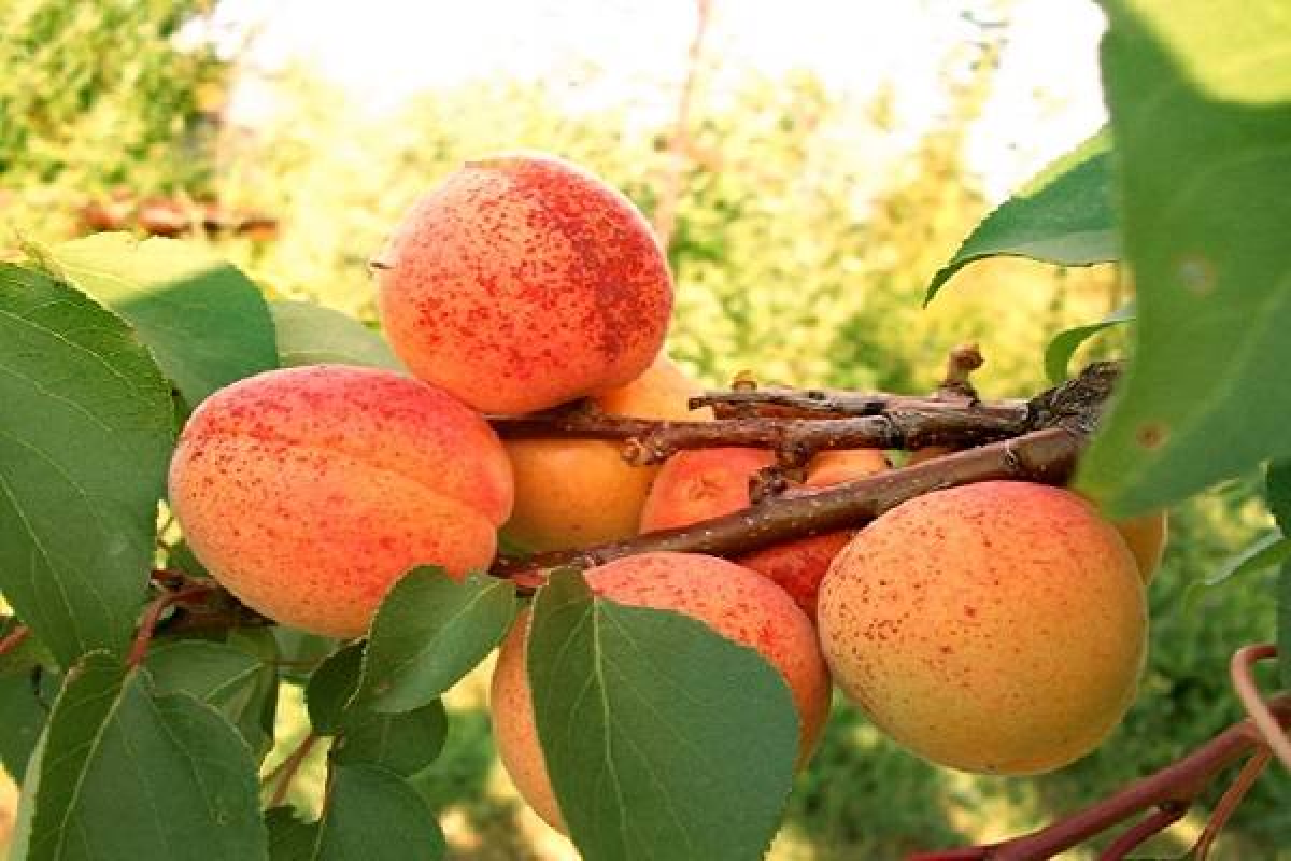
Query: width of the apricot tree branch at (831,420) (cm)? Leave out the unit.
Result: 0.8
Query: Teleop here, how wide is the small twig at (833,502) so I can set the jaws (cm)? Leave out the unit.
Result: 0.6
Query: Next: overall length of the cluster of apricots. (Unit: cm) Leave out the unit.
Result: 13.4
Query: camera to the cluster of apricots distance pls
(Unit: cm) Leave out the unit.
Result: 35.7
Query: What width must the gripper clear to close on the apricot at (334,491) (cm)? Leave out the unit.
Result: 4.9
